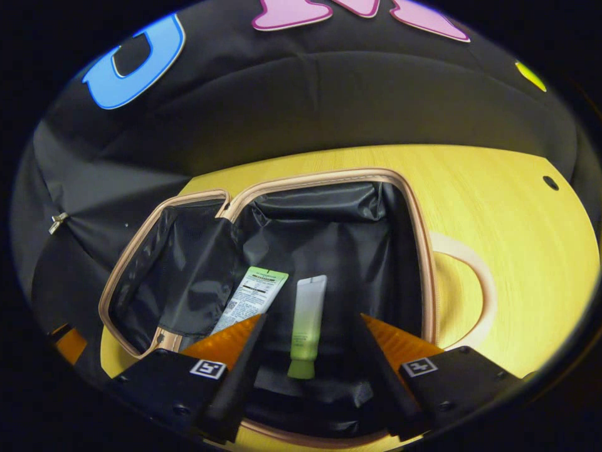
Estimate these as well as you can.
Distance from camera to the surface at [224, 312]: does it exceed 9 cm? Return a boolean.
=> True
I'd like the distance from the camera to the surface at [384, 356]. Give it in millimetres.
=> 75
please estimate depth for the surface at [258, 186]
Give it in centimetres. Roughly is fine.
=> 28
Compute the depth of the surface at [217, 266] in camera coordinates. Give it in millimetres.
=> 225
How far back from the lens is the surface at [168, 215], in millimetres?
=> 325
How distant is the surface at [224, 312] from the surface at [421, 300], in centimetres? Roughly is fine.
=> 21
